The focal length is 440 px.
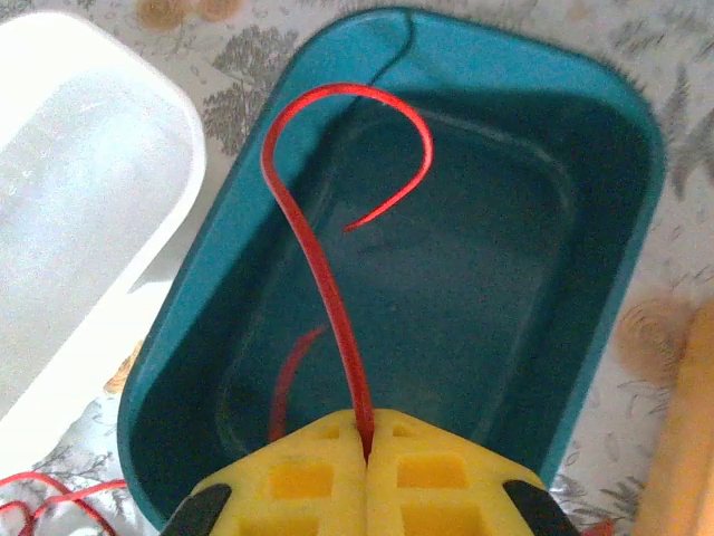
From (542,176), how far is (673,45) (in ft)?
0.349

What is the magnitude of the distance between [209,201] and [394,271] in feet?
0.390

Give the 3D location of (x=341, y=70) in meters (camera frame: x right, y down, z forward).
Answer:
(-0.009, -0.097, 0.213)

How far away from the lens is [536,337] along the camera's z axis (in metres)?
0.210

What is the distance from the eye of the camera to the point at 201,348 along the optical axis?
8.29 inches

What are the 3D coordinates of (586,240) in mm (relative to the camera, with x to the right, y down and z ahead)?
(105, -13, 202)

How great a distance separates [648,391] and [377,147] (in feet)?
0.611

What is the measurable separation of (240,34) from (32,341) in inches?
9.12

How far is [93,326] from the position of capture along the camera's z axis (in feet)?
0.615

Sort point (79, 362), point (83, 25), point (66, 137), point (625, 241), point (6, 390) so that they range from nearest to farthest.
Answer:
point (625, 241) → point (79, 362) → point (83, 25) → point (6, 390) → point (66, 137)

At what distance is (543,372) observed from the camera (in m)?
0.186

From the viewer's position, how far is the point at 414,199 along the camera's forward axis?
240mm

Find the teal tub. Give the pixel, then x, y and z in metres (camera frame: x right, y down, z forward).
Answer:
(602, 280), at (0.093, 0.005, 0.167)

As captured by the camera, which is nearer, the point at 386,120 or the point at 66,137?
the point at 386,120

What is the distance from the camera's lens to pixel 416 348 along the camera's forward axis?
22.5 cm

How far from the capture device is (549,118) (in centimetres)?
20.9

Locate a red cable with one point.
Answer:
(318, 257)

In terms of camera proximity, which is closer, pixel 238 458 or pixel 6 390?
pixel 238 458

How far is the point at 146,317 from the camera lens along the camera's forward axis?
0.232m
